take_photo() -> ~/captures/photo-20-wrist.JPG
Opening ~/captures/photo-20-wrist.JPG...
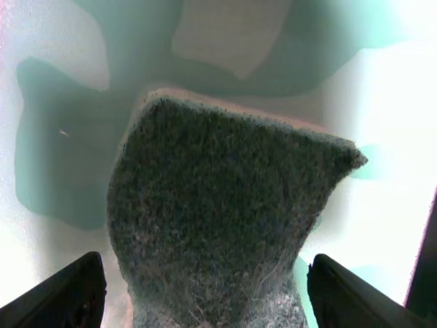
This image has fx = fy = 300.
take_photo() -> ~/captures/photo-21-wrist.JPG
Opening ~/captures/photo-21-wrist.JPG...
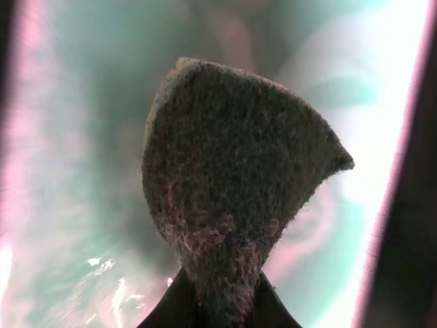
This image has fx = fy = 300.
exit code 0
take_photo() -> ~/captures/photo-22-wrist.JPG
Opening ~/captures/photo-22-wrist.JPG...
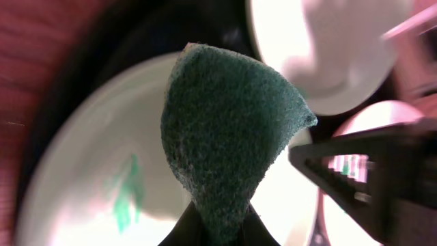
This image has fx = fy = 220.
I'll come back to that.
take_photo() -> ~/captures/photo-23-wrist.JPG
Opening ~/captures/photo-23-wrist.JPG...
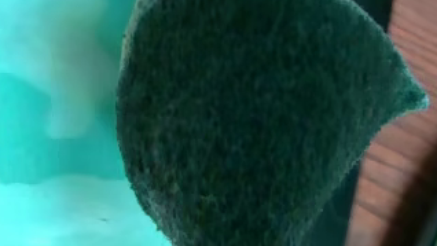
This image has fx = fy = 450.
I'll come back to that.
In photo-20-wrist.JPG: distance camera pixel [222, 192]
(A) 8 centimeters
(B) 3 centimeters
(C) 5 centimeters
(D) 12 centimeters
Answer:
(A) 8 centimeters
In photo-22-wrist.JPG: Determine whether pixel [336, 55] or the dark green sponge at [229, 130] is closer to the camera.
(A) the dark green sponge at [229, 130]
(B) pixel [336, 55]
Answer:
(A) the dark green sponge at [229, 130]
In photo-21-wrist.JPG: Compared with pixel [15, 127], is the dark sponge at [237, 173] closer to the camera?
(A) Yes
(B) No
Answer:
(A) Yes
